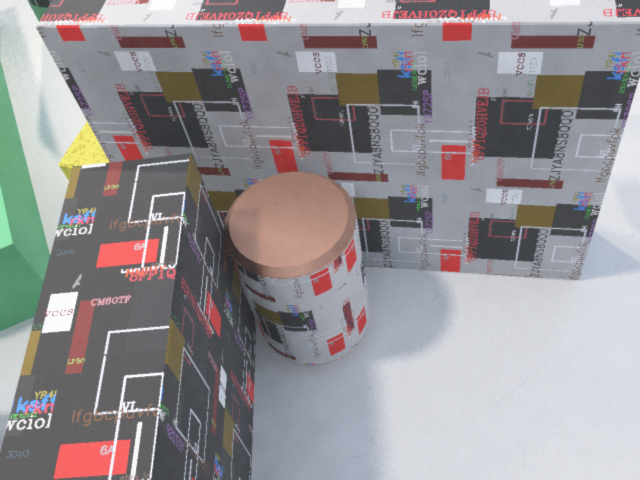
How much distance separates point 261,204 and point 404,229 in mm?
104

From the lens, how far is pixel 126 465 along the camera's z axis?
258 mm

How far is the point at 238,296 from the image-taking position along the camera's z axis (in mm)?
426

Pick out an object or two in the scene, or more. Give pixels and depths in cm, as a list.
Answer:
- can (301, 265): 36.4 cm

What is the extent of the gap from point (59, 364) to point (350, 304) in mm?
176

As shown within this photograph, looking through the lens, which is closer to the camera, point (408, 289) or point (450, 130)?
point (450, 130)

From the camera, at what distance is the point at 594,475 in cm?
38.8

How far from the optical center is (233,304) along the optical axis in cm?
41.0

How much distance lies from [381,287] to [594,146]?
0.173m

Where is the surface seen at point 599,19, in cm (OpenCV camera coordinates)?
(12.2, -9.6, 30.5)

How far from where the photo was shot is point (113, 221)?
0.330 meters

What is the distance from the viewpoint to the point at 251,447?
421 mm

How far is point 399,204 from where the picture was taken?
42.8 centimetres

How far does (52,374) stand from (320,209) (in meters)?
0.163

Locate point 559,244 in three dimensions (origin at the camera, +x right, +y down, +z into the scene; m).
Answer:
(0.148, 0.003, 0.433)

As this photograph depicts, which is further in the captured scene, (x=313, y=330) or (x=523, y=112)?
(x=313, y=330)

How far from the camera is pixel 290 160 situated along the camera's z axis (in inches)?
16.21

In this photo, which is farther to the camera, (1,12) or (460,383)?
(1,12)
